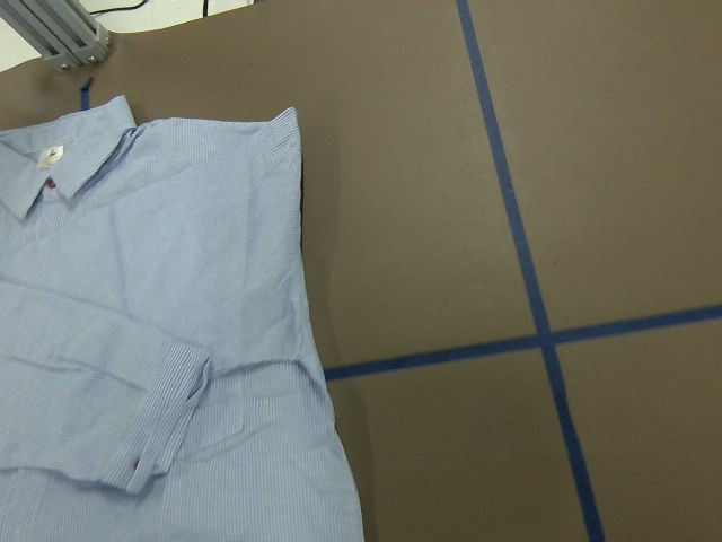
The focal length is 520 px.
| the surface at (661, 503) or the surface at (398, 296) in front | surface at (661, 503) |
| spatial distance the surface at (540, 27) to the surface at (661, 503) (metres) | 0.39 |
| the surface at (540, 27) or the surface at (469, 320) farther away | surface at (540, 27) |
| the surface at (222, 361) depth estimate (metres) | 0.42 |
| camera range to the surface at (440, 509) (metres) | 0.36 |
